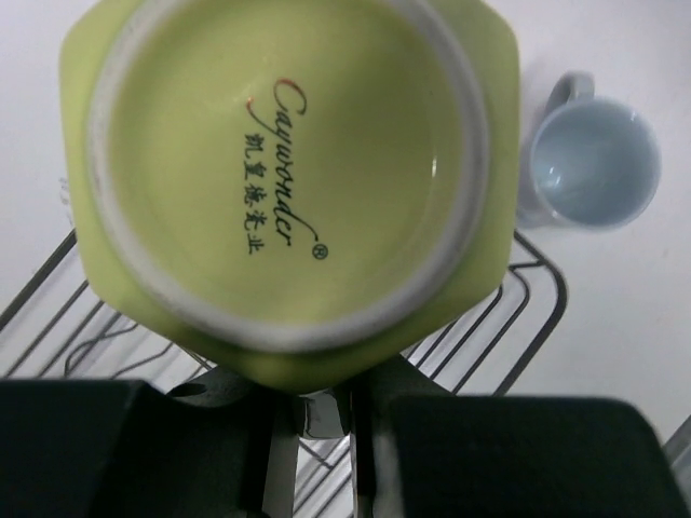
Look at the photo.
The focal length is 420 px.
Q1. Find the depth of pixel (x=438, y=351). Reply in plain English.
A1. The z-distance from the camera to pixel (x=438, y=351) is 35.8cm.

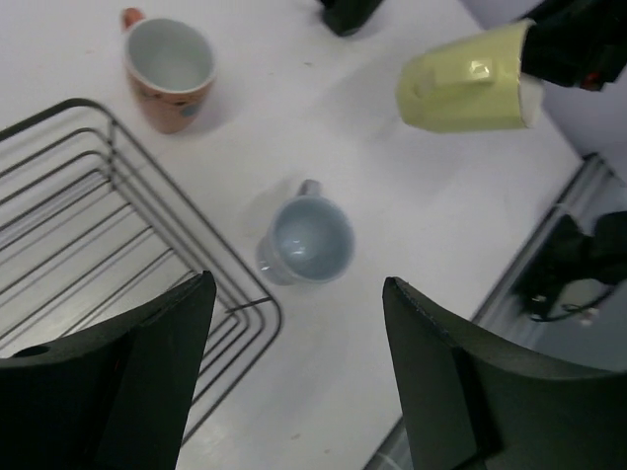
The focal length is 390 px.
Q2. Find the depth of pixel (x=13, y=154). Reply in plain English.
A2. The z-distance from the camera to pixel (x=13, y=154) is 37.3cm.

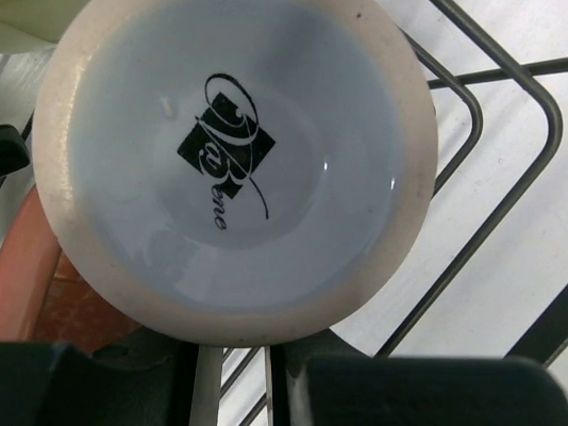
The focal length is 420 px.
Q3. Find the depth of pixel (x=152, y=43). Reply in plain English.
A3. The z-distance from the camera to pixel (x=152, y=43) is 6.4cm.

